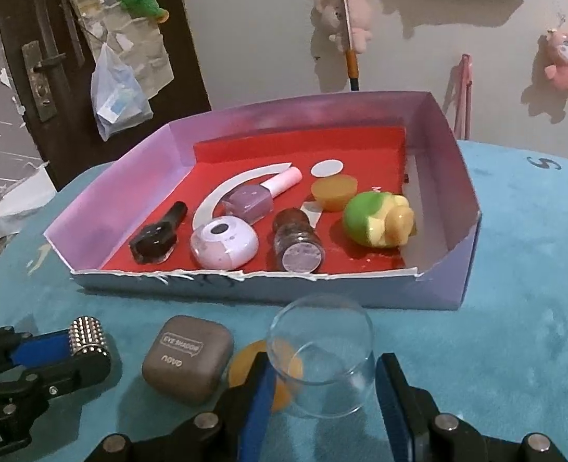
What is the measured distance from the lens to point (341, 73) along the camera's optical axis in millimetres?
1087

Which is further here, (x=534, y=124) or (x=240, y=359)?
(x=534, y=124)

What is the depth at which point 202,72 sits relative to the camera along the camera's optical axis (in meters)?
1.281

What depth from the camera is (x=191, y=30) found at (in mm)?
1157

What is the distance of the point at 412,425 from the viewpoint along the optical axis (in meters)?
0.066

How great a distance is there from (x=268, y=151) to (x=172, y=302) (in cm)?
21.2

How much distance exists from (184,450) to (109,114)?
0.998 metres

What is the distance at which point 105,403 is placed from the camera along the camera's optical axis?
0.527 ft

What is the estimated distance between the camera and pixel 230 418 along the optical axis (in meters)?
0.076

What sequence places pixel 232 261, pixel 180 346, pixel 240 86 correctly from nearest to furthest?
pixel 180 346 → pixel 232 261 → pixel 240 86

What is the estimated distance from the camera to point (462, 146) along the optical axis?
317 millimetres

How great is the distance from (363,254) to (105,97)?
0.948 metres

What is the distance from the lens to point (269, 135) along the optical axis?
1.154 ft

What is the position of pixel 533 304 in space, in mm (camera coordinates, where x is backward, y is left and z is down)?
(-144, -149, 39)

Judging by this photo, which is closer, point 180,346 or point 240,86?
point 180,346

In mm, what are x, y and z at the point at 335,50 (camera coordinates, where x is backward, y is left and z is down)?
(-1035, -164, -675)

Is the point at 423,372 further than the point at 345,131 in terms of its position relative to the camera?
No

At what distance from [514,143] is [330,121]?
3.418 feet

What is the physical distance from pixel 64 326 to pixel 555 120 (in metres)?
1.402

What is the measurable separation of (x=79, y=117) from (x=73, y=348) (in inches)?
36.61

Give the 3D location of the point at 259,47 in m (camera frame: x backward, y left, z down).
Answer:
(-1.128, 0.118, -0.737)

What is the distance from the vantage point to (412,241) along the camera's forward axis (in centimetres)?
21.0

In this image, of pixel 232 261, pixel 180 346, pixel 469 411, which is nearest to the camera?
pixel 469 411
